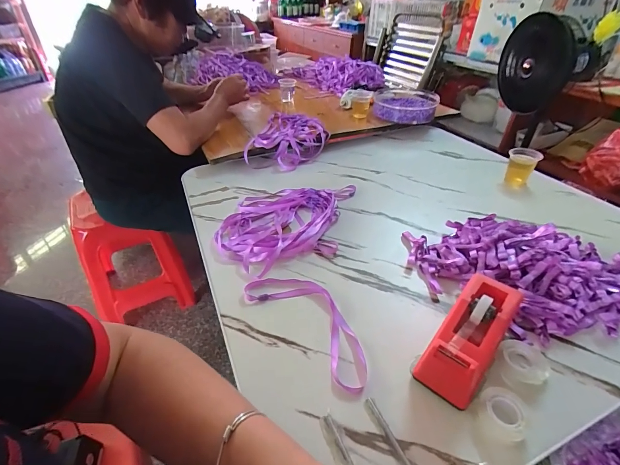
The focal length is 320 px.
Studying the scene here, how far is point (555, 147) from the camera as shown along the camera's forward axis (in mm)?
1683

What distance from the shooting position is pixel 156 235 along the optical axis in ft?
4.085

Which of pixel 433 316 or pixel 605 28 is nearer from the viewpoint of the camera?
pixel 433 316

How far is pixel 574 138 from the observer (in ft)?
5.416

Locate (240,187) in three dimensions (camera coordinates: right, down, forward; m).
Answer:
(-0.167, -0.108, 0.754)

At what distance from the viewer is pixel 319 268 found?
0.526m

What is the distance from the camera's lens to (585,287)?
1.503 feet

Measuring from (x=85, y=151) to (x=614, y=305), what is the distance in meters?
1.220

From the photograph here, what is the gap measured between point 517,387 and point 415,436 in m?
0.142

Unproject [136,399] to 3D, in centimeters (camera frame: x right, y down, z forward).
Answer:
(-13.8, 13.3, 24.9)

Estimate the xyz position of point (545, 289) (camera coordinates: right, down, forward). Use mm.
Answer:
(331, 80, 454)

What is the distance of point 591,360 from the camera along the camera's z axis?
1.296 feet

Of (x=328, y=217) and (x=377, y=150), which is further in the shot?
(x=377, y=150)

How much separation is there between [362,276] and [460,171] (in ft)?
1.525

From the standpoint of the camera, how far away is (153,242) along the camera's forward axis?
1262 mm

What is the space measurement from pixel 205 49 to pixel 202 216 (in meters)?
1.379

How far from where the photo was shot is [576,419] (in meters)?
0.342

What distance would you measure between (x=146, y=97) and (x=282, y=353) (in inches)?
28.68

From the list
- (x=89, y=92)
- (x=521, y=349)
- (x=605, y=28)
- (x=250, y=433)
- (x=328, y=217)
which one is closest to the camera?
(x=250, y=433)

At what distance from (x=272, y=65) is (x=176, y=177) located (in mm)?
1056

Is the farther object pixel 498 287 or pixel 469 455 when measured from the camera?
pixel 498 287

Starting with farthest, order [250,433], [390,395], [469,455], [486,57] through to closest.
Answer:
1. [486,57]
2. [390,395]
3. [469,455]
4. [250,433]

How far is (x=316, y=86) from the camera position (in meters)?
1.405
